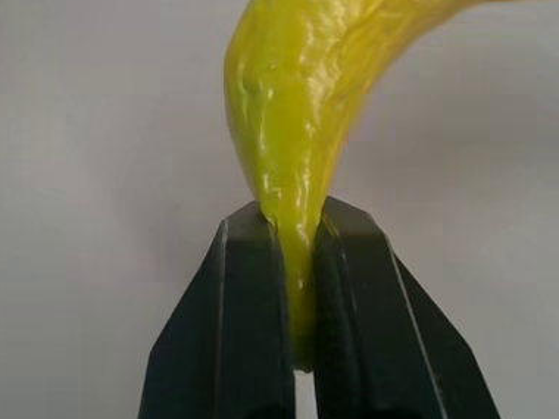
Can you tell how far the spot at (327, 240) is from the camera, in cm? 7.5 cm
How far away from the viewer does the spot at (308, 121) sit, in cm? 8.2 cm
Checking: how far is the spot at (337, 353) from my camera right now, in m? 0.068 m
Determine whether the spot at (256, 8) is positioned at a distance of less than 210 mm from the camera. yes
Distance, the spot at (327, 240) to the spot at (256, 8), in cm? 3.8 cm
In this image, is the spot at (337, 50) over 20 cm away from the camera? no
